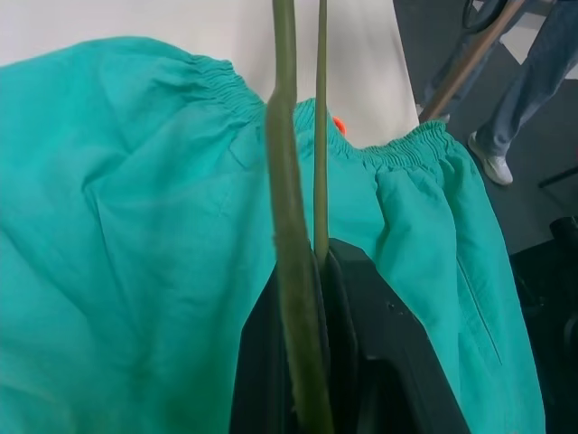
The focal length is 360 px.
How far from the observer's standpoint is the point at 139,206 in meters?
0.175

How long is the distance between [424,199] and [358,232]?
5.2 centimetres

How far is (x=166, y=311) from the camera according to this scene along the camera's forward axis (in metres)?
0.157

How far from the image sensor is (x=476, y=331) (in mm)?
181

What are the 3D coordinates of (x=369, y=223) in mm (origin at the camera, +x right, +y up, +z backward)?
(43, -2, -191)

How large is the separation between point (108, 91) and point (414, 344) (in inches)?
8.30

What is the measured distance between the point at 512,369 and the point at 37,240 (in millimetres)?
238

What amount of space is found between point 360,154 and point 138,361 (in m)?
0.170

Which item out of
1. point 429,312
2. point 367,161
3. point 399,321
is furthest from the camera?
point 367,161

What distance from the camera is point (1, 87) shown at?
0.184m

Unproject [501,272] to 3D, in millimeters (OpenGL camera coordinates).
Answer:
(120, -30, -200)

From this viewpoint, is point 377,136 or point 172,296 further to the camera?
point 377,136

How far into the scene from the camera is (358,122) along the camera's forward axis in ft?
0.961

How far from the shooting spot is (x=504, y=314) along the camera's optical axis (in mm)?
188

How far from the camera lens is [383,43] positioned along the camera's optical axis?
0.371 m

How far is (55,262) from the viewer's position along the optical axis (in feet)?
0.522

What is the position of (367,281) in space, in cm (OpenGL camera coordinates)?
(1.6, -1.3, -7.2)

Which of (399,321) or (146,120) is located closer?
(399,321)

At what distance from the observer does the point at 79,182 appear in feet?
0.570

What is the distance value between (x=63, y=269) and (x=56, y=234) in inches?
0.69

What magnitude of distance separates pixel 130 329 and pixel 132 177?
75mm

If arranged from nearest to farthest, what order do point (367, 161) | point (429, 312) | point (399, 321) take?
point (399, 321), point (429, 312), point (367, 161)

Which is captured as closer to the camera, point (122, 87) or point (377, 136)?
point (122, 87)
